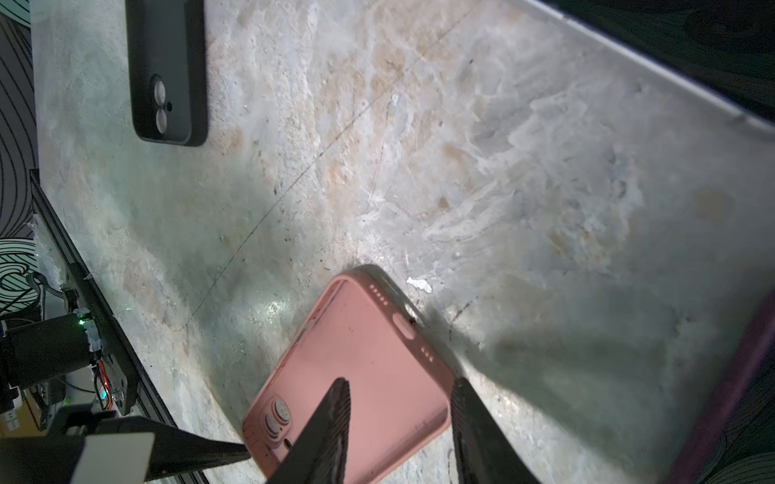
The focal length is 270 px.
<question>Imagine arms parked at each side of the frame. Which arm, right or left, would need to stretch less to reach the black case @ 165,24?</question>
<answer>left</answer>
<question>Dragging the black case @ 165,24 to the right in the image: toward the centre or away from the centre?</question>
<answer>toward the centre</answer>
